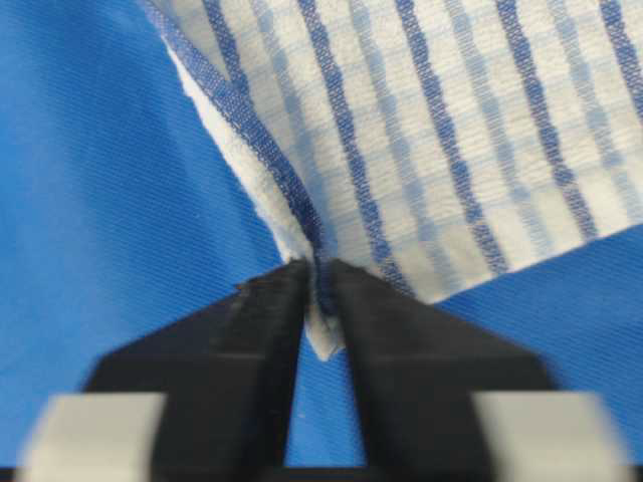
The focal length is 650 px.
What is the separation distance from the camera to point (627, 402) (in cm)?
18.6

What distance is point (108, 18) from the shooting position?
0.672 ft

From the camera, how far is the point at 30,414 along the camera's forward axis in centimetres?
22.0

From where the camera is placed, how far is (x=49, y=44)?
0.683 feet

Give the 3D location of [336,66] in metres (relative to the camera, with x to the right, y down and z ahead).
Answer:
(0.005, -0.053, 0.188)

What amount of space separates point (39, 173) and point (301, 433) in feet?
0.391

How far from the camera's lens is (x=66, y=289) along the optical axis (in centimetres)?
21.4

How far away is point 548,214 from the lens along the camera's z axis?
17.8cm

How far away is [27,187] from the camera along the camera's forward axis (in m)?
0.213

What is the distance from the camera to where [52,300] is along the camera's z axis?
0.215 m

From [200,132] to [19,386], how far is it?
0.347 feet

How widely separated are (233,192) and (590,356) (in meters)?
0.116

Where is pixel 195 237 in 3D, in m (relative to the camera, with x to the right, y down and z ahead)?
(-0.038, -0.004, 0.205)

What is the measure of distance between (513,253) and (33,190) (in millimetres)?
152

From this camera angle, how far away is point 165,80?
0.666 ft

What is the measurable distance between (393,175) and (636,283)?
7.5cm

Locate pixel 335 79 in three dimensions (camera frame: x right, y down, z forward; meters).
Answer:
(0.005, -0.049, 0.188)

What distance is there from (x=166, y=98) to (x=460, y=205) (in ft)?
0.315
